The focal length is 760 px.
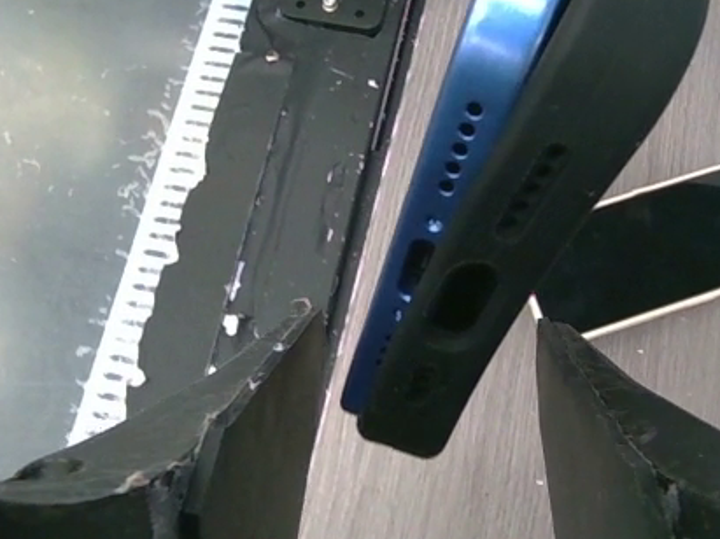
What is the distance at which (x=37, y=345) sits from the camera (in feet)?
1.541

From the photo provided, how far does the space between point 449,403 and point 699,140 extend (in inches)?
16.71

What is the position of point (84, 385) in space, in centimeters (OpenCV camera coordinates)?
(-15.8, 6.7, 46.0)

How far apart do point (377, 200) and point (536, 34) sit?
0.405 meters

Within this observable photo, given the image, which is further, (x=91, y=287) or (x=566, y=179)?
(x=91, y=287)

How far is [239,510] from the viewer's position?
93mm

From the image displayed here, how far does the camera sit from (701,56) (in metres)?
0.471

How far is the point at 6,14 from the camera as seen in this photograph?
53.5cm

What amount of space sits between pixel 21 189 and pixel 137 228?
81 mm

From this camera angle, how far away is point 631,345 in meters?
0.430

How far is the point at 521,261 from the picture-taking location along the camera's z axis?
0.079 metres

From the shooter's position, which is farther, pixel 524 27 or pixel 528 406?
pixel 528 406

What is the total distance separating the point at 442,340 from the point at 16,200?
46.7cm

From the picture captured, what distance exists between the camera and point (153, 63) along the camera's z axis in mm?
512

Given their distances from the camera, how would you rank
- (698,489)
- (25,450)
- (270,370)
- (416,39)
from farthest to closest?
(416,39) → (25,450) → (270,370) → (698,489)

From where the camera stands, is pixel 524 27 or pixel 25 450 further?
pixel 25 450

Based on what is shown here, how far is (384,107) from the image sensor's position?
48.8 cm

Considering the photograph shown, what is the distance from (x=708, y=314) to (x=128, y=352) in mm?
343

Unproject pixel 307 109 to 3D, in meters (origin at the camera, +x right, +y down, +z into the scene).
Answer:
(-0.033, -0.103, 0.491)

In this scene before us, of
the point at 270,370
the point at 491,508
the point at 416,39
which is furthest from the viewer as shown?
the point at 416,39

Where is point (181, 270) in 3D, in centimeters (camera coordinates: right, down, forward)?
(-10.6, 0.0, 47.2)

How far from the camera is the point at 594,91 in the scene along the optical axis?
67mm
